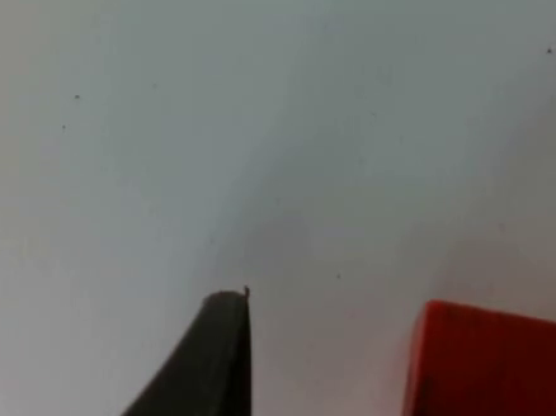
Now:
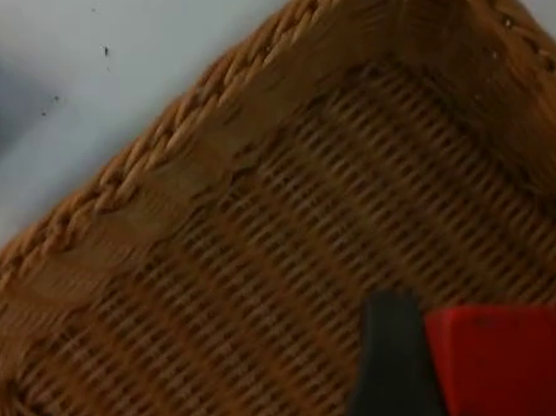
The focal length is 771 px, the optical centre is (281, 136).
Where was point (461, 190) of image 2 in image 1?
out of view
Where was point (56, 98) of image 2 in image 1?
out of view
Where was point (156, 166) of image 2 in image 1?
out of view
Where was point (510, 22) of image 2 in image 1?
out of view
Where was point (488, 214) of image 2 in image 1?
out of view
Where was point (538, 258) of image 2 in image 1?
out of view
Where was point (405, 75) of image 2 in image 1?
out of view
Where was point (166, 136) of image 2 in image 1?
out of view
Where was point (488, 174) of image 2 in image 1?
out of view
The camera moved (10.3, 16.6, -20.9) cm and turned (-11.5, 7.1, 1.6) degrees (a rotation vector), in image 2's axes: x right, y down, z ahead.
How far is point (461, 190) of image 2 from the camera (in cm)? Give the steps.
Same point in image 1: out of view, so can't triangulate
Depth ~ 34.7 cm
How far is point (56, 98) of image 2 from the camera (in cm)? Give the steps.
Same point in image 1: out of view, so can't triangulate
Depth ~ 36.6 cm
